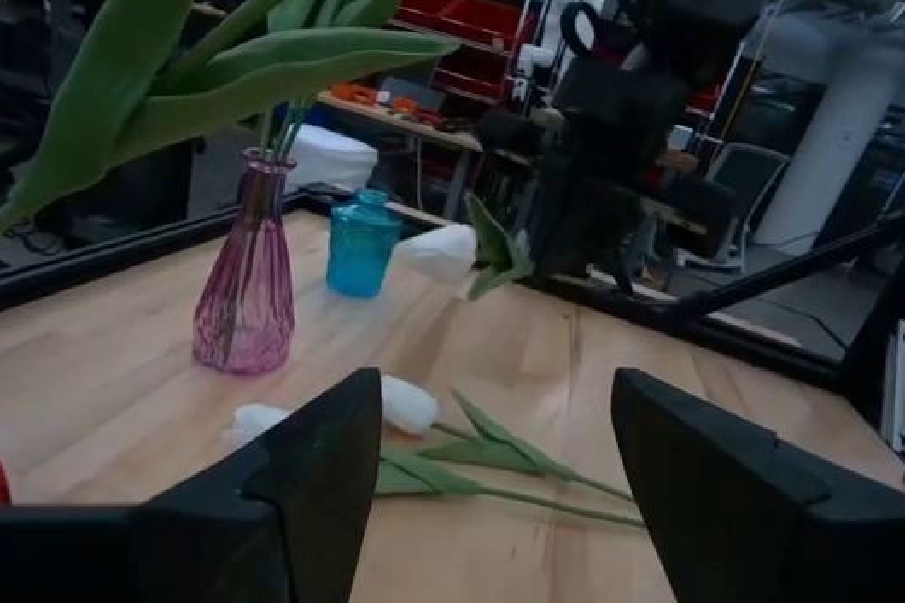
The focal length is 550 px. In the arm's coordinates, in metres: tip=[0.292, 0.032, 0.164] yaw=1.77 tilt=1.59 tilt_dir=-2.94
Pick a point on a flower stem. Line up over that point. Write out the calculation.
Flower stem: at (511, 494)
Spot straight below the gripper: below the image
Gap right in the image ≈ 0.072 m
Gap up in the image ≈ 0.179 m
Image right, in the arm's axes = (cos(yaw), sin(yaw)) = (cos(1.77), sin(1.77)) = (-0.198, 0.980)
Image up, in the arm's axes = (-sin(yaw), cos(yaw)) = (-0.980, -0.198)
Move = gap right × image right + gap up × image up = 0.072 × (-0.198, 0.980) + 0.179 × (-0.980, -0.198) = (-0.190, 0.035) m
New position = tip + move = (0.292, 0.032) + (-0.190, 0.035) = (0.102, 0.067) m
Distance to move = √((-0.190)² + 0.035²) = 0.193 m
Lined up to begin with (within 0.02 m)? 0.193 ≥ 0.02, so no
